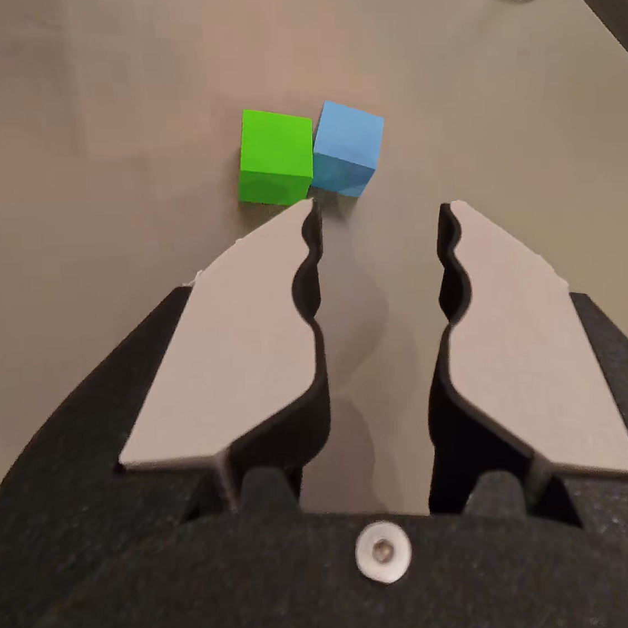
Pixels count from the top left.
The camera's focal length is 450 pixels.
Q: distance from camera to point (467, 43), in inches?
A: 8.6 inches, roughly.
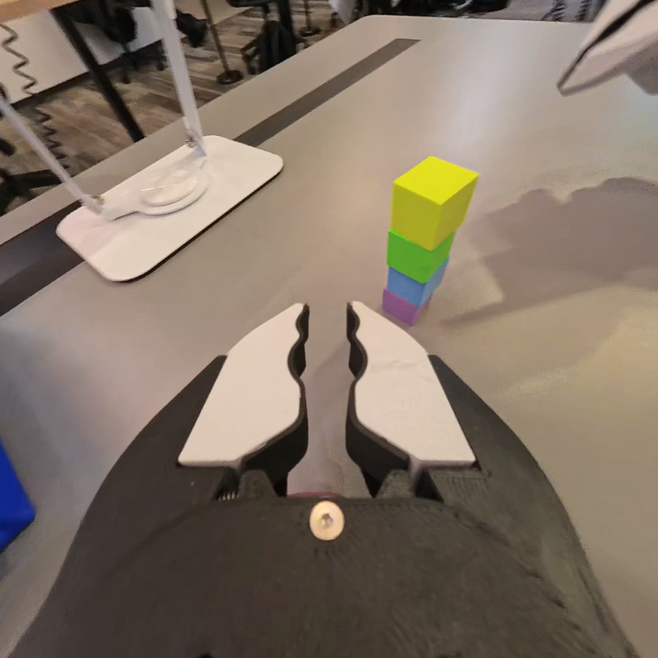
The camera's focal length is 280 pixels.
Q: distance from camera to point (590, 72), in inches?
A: 7.3 inches, roughly.
